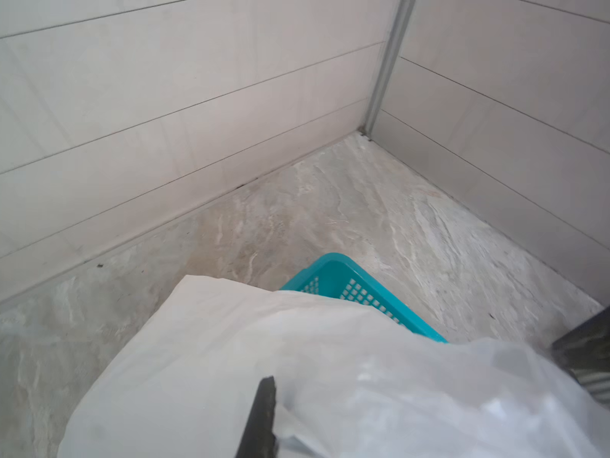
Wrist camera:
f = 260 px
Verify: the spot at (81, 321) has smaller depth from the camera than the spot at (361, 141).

yes

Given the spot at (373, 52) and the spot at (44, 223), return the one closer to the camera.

the spot at (44, 223)

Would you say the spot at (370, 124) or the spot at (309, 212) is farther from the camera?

the spot at (370, 124)

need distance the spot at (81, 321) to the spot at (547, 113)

approx. 897mm

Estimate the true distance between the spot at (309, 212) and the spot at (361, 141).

approx. 298mm

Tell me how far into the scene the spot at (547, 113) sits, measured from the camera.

approx. 538mm

